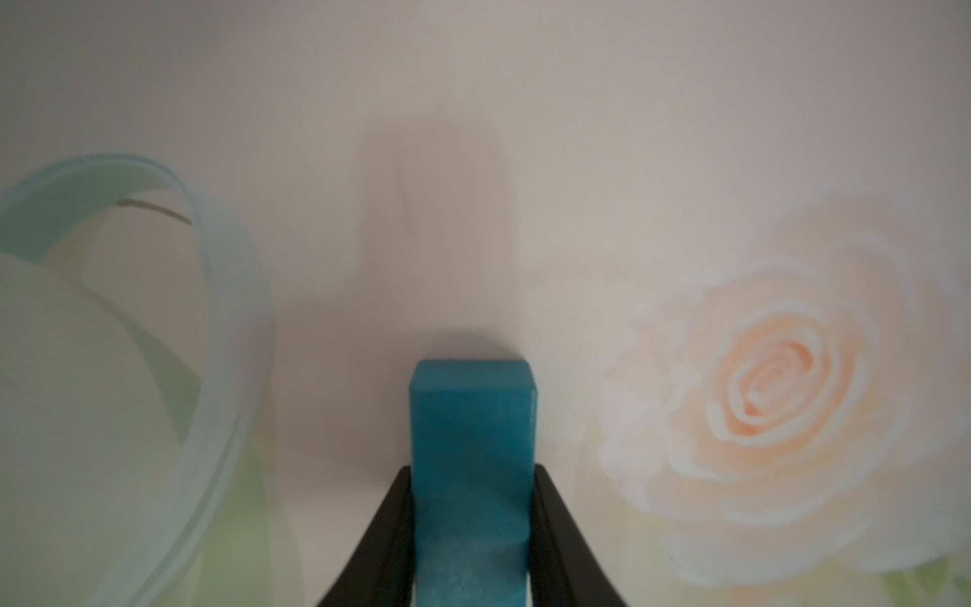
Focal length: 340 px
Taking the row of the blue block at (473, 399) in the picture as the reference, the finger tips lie below it.
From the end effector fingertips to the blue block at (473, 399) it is 3cm.
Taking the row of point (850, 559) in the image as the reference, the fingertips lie above it.
